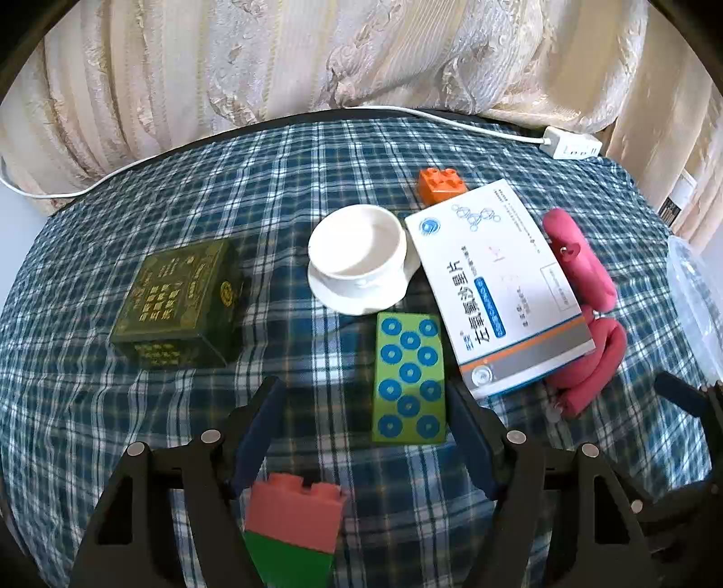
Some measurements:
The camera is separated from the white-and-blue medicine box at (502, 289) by eleven centimetres.
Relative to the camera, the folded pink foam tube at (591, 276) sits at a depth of thirteen centimetres.
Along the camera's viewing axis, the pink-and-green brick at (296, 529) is seven centimetres out.
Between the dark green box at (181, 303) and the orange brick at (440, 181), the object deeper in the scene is the orange brick.
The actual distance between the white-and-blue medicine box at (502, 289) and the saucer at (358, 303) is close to seven centimetres.
